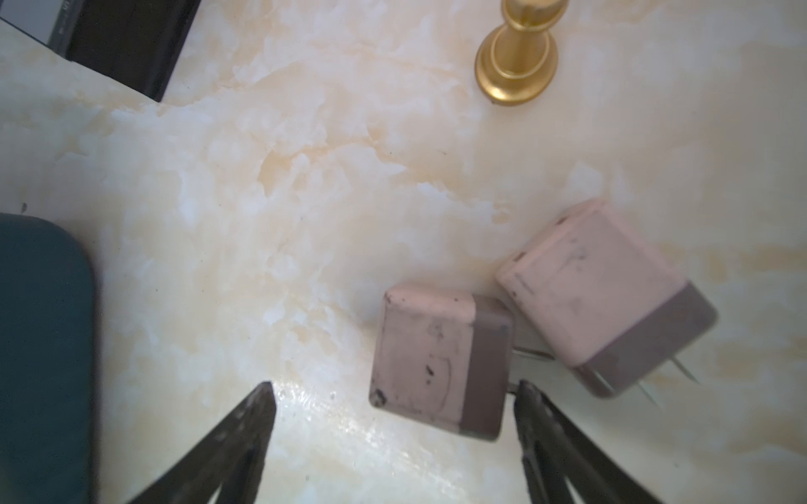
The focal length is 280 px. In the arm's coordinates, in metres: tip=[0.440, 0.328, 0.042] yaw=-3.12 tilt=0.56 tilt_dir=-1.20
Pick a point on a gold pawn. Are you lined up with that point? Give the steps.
Gold pawn: pixel (517, 56)
Spot straight below the gripper: (398, 408)
Gap right in the image ≈ 0.040 m
Gap up in the image ≈ 0.113 m
Image right, in the arm's axes = (cos(yaw), sin(yaw)) = (cos(-3.12), sin(-3.12)) = (-1.000, -0.022)
Image up, in the arm's axes = (-sin(yaw), cos(yaw)) = (0.022, -1.000)
Move = gap right × image right + gap up × image up = 0.040 × (-1.000, -0.022) + 0.113 × (0.022, -1.000) = (-0.038, -0.114) m
Goal = tip + move = (0.440, 0.328) + (-0.038, -0.114) = (0.402, 0.214) m
Distance to move = √((-0.038)² + (-0.114)²) = 0.120 m
Lined up (within 0.02 m)? 0.120 ≥ 0.02, so no
